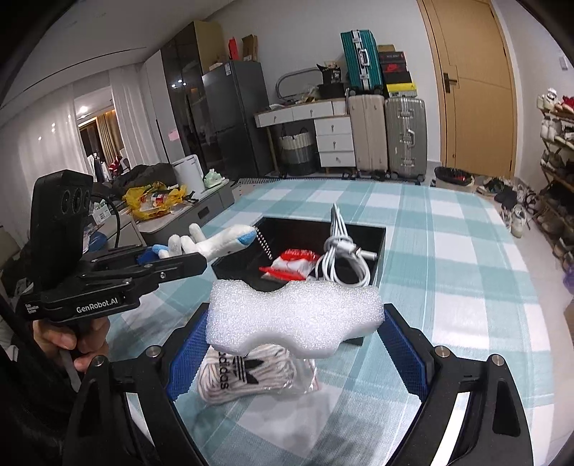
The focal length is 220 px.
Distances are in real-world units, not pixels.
Going straight from the point at 199,245 to the point at 200,123 covers 321 cm.
Between the point at 199,245 and the point at 200,123, the nearer to the camera turns out to be the point at 199,245.
From the lens, the point at 149,127 is about 268 cm away.
As for the point at 471,150 and the point at 281,384, the farther away is the point at 471,150.
Depth-wise, of the point at 311,185 and the point at 196,147, the nearer is the point at 311,185.
The 3D distance between the point at 281,384 and the point at 311,185 comes to 56 cm.
